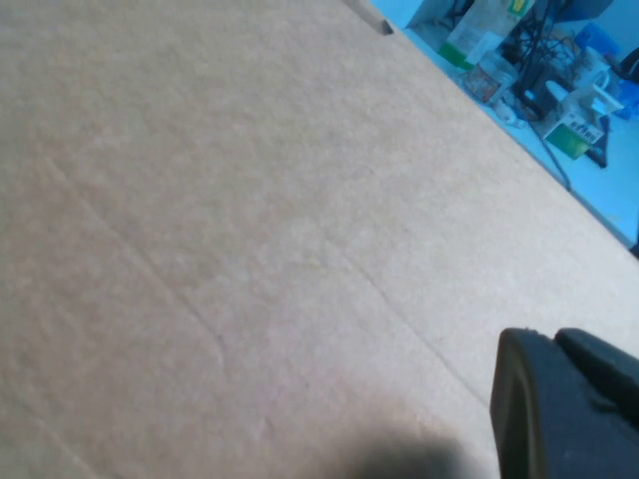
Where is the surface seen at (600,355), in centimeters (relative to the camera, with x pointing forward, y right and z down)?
(10.3, 4.7, 1.9)

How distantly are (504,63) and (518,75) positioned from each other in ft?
0.158

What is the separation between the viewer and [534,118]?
1359 millimetres

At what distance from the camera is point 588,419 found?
8.4cm

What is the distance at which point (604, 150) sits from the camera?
1.305 meters

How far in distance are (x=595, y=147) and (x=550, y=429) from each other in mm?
1349

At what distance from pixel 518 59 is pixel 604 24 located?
376mm

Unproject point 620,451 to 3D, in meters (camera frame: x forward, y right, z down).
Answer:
(0.076, 0.037, 0.026)

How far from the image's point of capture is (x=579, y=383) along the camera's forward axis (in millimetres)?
94

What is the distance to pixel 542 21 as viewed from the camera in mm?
1790

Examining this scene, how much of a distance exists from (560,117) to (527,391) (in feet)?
4.275

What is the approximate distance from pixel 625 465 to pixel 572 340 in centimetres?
3.9

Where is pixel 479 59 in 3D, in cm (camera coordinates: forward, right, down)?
(155.3, 40.0, -47.4)

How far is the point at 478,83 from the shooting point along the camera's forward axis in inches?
56.11

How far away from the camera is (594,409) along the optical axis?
8.7 cm

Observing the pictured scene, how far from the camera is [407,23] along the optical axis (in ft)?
5.399

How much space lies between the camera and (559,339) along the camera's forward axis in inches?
4.39

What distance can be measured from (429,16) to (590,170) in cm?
78.7
